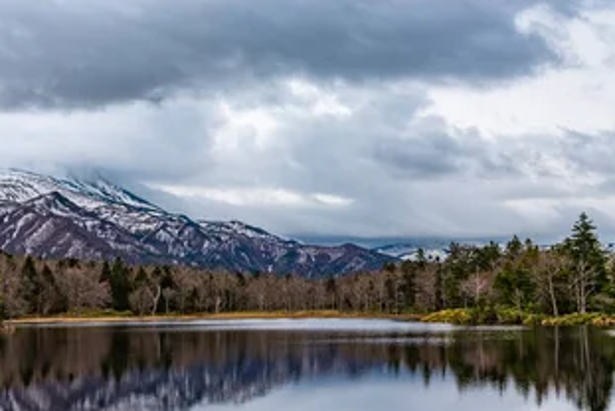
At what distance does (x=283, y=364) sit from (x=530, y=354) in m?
20.4

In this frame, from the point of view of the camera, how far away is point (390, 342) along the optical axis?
267ft

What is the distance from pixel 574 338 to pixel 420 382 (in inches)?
1503

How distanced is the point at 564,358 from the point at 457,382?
16501mm

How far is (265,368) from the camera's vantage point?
56.8 m

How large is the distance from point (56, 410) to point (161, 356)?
3010 cm

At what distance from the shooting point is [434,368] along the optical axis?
179 feet

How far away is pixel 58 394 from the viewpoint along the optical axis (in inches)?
1665

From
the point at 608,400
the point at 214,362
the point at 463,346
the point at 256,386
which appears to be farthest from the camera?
the point at 463,346

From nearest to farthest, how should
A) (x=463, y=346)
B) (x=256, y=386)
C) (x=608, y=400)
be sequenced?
(x=608, y=400) < (x=256, y=386) < (x=463, y=346)

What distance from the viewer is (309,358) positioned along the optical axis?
6466 cm

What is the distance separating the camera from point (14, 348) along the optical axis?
7559 centimetres

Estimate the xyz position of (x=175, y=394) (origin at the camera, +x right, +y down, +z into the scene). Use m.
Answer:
(-7.70, 10.96, 42.98)

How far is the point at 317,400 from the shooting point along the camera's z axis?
1597 inches

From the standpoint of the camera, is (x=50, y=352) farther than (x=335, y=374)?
Yes

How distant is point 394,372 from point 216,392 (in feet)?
47.3

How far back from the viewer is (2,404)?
38.5 meters

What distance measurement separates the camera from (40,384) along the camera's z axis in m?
46.5

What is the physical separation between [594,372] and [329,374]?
16.7 metres

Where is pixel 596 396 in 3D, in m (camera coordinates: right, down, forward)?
(14.36, 9.63, 39.87)

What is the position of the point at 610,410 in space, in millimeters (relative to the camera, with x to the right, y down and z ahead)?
(13454, 9228, 35702)

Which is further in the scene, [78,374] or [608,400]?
[78,374]

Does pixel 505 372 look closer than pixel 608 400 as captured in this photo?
No
